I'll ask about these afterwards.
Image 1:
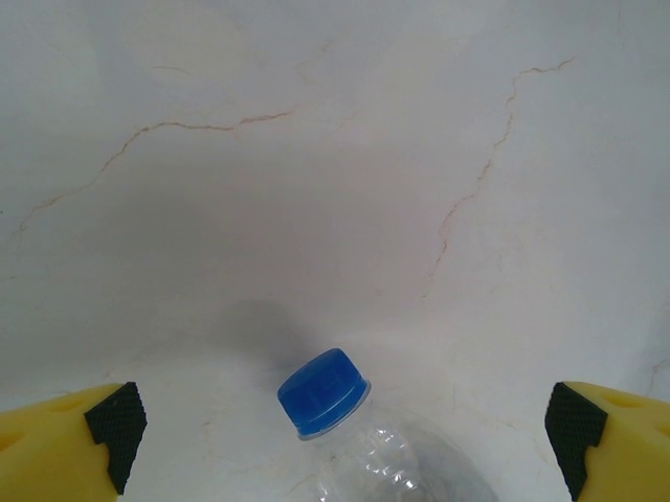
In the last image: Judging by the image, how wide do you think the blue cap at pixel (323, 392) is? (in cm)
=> 2.9
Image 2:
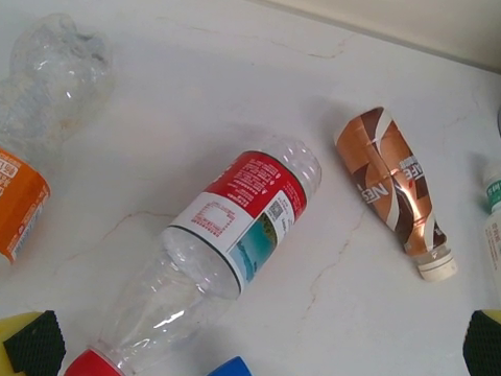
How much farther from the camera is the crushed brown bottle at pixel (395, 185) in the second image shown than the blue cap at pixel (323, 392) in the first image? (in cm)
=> 21.9
